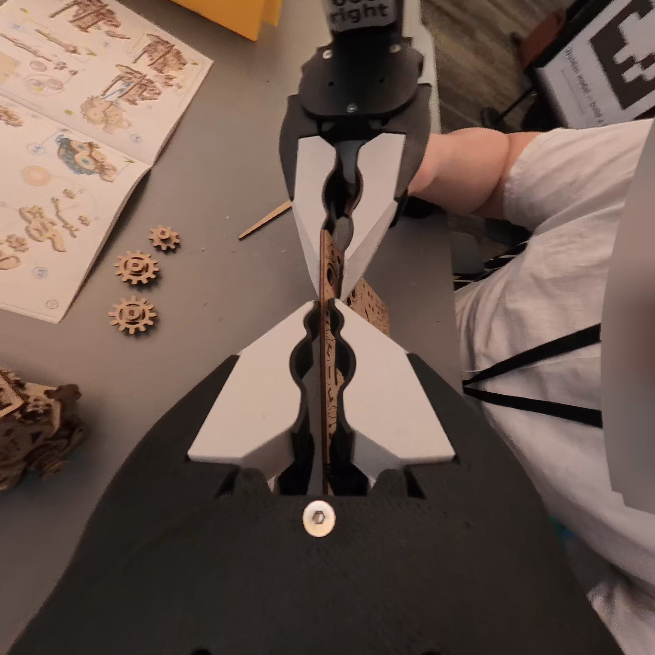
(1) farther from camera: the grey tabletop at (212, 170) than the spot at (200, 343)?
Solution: yes
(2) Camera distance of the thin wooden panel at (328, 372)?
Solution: I'd estimate 140 millimetres.
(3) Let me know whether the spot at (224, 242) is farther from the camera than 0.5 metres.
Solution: no
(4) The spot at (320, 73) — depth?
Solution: Approximately 170 millimetres.
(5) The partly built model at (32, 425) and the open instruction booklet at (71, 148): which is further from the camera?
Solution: It's the open instruction booklet.
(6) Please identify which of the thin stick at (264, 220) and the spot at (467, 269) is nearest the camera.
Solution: Pretty sure it's the thin stick at (264, 220).
